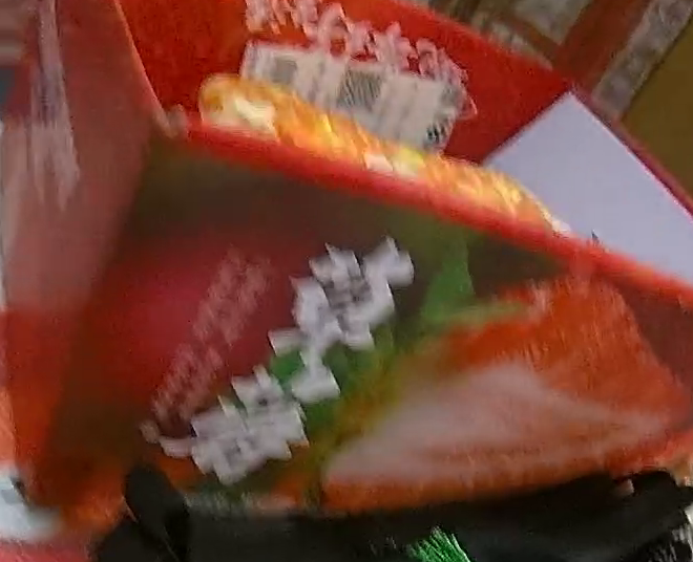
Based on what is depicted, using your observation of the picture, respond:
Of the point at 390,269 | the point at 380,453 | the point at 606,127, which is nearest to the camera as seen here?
the point at 390,269

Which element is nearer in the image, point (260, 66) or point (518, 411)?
point (518, 411)

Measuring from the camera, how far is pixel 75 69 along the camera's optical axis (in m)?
0.22

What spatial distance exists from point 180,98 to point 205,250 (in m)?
0.23

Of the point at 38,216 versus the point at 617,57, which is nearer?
the point at 38,216

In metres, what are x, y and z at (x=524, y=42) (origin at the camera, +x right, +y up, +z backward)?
(0.158, 0.215, -0.669)

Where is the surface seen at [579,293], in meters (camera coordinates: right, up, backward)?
(0.066, -0.002, -0.219)

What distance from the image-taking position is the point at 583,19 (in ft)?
2.19

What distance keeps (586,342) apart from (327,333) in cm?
8.7

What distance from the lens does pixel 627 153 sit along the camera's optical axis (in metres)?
0.41

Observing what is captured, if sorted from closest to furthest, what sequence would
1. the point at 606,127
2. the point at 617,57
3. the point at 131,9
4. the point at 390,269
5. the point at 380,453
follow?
1. the point at 390,269
2. the point at 380,453
3. the point at 131,9
4. the point at 606,127
5. the point at 617,57

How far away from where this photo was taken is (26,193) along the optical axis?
0.838 feet

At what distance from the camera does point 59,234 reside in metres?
0.20

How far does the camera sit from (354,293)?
192mm

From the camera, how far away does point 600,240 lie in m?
0.40

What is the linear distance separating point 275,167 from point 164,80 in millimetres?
227

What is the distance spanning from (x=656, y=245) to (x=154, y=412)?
27.6 cm

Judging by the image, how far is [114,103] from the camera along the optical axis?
17.4cm

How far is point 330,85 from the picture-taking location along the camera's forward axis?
0.40m

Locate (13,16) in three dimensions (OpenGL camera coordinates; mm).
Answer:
(-234, 202, -519)

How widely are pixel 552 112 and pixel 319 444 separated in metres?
0.30

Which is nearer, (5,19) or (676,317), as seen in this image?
(676,317)

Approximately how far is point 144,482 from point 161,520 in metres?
0.02
